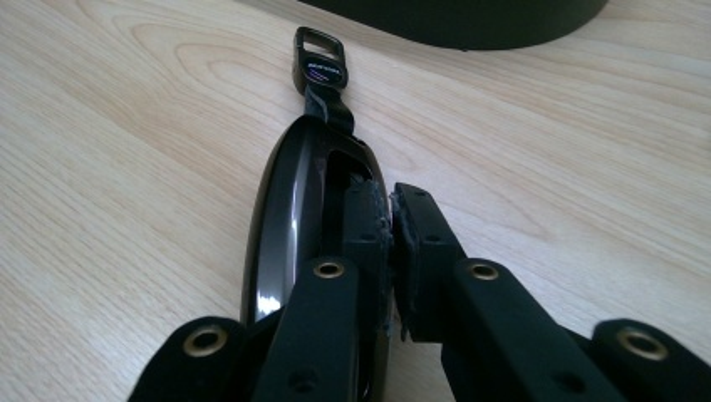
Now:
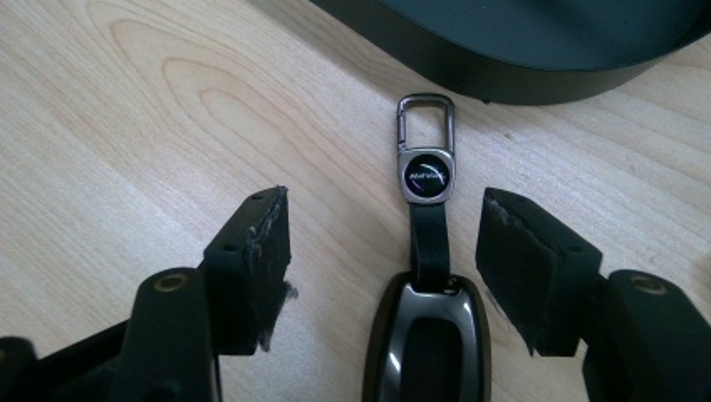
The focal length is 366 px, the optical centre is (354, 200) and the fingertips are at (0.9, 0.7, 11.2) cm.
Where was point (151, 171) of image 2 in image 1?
[154, 122]
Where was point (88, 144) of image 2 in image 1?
[92, 107]
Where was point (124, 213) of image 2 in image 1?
[121, 159]
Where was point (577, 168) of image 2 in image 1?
[560, 87]
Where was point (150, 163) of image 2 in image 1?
[153, 116]
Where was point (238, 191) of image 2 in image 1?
[242, 130]
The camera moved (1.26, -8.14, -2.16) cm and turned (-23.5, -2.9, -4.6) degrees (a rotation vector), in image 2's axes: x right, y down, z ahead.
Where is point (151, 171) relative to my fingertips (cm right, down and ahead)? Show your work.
Match in image 1: (154, 122)
Lens distortion: small
Without the rotation = (154, 122) rotated by (23.5, 2.9, 4.6) degrees = (154, -76)
Shift in y = -76 - 171 = -247 px
Pixels from centre = -76 - 200 = -276 px
Depth = (focal length * move down - pixels from centre * move ahead) / shift = (366 * (-8.14) - (-276) * (-2.16)) / (-247) = (-2979.24 - 596.16) / (-247) = -3575.4 / (-247) = 14.5 cm
Right of the camera = (x - centre x) * depth / focal length = (151 - 354) * 14.5 / 366 = -8.0 cm
Down from the camera = (y - centre y) * depth / focal length = (171 - 200) * 14.5 / 366 = -1.1 cm
From the fingertips = (right, down, depth) - fingertips = (-8.0, -1.1, 14.5) - (0.9, 0.7, 11.2) = (-8.9, -1.8, 3.3) cm
Is that point where the fingertips would close? no
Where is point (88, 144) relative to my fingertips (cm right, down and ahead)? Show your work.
Match in image 1: (92, 107)
Lens distortion: small
Without the rotation = (92, 107) rotated by (23.5, 2.9, 4.6) degrees = (79, -102)
Shift in y = -102 - 144 = -246 px
Pixels from centre = -102 - 200 = -302 px
Depth = (focal length * move down - pixels from centre * move ahead) / shift = (366 * (-8.14) - (-302) * (-2.16)) / (-246) = (-2979.24 - 652.32) / (-246) = -3631.56 / (-246) = 14.8 cm
Right of the camera = (x - centre x) * depth / focal length = (88 - 354) * 14.8 / 366 = -10.8 cm
Down from the camera = (y - centre y) * depth / focal length = (144 - 200) * 14.8 / 366 = -2.3 cm
From the fingertips = (right, down, depth) - fingertips = (-10.8, -2.3, 14.8) - (0.9, 0.7, 11.2) = (-11.7, -3.0, 3.6) cm
Is that point where the fingertips would close? no
